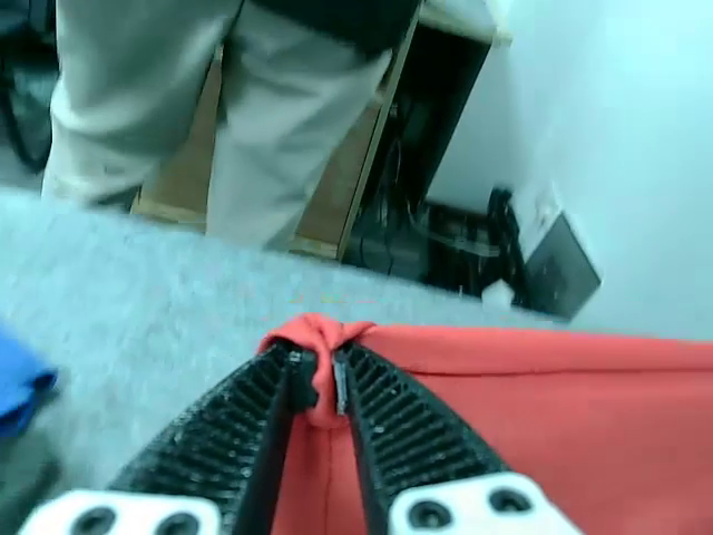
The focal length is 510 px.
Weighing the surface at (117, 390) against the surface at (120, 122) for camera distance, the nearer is the surface at (117, 390).
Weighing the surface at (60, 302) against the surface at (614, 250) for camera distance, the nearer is the surface at (60, 302).
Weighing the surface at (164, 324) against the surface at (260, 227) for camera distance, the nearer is the surface at (164, 324).
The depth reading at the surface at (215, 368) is 36.2 cm.
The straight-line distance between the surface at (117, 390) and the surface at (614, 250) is 86.7 cm.
